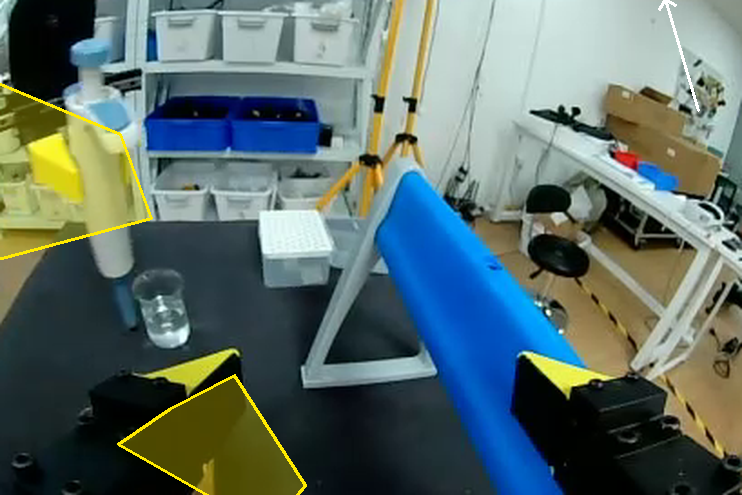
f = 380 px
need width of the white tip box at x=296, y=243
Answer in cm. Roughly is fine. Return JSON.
{"value_cm": 11}
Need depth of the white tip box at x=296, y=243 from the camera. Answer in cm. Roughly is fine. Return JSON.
{"value_cm": 56}
